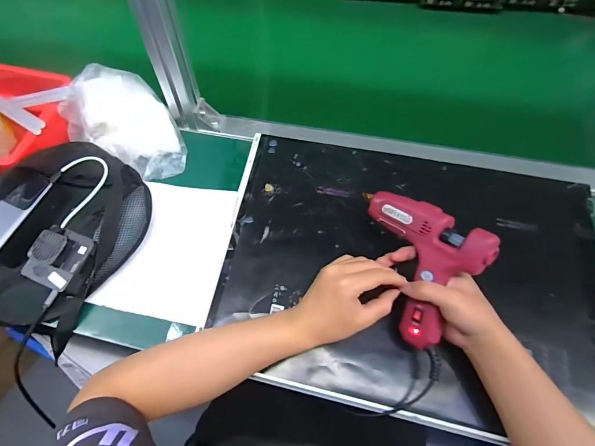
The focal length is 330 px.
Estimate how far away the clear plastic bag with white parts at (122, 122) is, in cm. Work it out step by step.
Edge pixels: (59, 103), (184, 170)
Real span ~ 22.1 cm
Span in pixels = sqrt((184 - 59)**2 + (170 - 103)**2) = 142 px
Distance from the camera = focal length * real span / span in pixels = 330 * 22.1 / 142 = 51.4 cm
